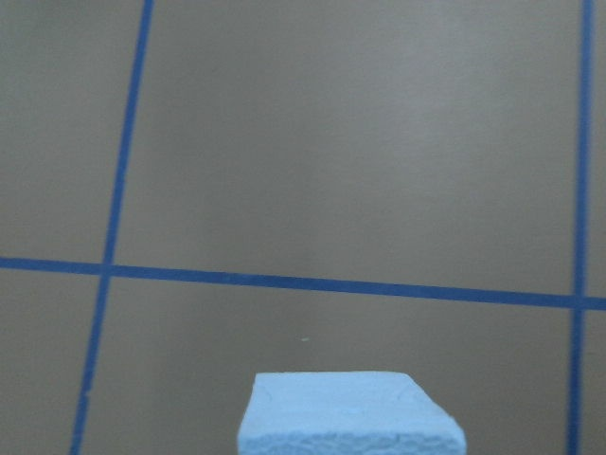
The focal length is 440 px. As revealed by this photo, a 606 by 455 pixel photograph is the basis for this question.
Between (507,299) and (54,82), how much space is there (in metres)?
0.452

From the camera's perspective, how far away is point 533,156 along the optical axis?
0.370 m

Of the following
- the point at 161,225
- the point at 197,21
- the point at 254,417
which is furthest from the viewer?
the point at 197,21

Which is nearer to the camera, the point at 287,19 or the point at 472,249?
the point at 472,249

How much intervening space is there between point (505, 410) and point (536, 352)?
2.06 inches

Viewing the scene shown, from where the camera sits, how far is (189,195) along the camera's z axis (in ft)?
1.270

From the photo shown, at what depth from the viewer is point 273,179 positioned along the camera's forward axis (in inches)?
15.11

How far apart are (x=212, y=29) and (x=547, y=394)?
42.6 cm

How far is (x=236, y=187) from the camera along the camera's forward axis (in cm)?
38.5

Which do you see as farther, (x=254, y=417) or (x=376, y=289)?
(x=376, y=289)

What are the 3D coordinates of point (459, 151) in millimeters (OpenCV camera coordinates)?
(134, -64, 375)

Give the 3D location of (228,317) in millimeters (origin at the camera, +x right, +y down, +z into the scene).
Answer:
(-63, 77, 368)

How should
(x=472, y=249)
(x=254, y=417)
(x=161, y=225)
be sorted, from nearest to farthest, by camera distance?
1. (x=254, y=417)
2. (x=472, y=249)
3. (x=161, y=225)

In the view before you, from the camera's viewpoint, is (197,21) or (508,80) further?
(197,21)

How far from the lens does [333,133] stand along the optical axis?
386 mm

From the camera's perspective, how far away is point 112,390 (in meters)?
0.366

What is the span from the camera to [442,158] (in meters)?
0.375

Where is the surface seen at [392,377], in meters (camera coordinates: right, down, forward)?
(0.032, 0.055, 0.157)

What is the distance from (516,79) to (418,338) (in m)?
0.240

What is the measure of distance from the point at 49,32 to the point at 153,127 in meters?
0.150

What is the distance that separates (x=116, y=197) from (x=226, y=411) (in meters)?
0.209

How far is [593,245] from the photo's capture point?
355 mm

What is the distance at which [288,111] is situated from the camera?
15.46 inches
